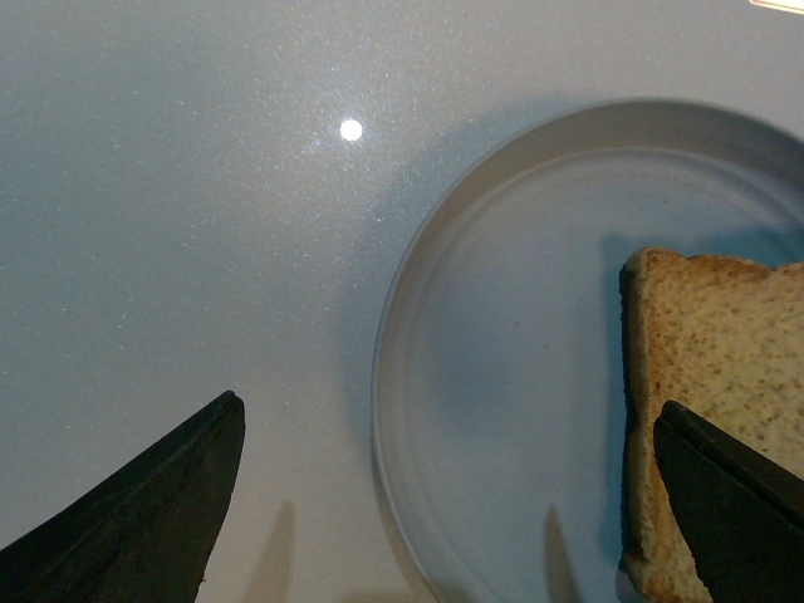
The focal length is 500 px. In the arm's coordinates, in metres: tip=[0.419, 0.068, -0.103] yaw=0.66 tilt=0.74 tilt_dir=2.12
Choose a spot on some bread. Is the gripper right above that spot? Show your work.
Bread: at (712, 323)
Spot straight below the gripper: (403, 414)
Gap right in the picture: about 0.097 m
Gap up in the picture: about 0.031 m
Picture right, in the arm's axes = (cos(yaw), sin(yaw)) = (cos(0.66), sin(0.66)) = (0.790, 0.613)
Picture up, in the arm's axes = (-sin(yaw), cos(yaw)) = (-0.613, 0.790)
Move = gap right * picture right + gap up * picture up = 0.097 * (0.790, 0.613) + 0.031 * (-0.613, 0.790) = (0.058, 0.084) m
Goal = tip + move = (0.419, 0.068) + (0.058, 0.084) = (0.477, 0.152) m
Distance to move = sqrt(0.058^2 + 0.084^2) = 0.102 m
Lined up (within 0.02 m)? 0.102 >= 0.02, so no
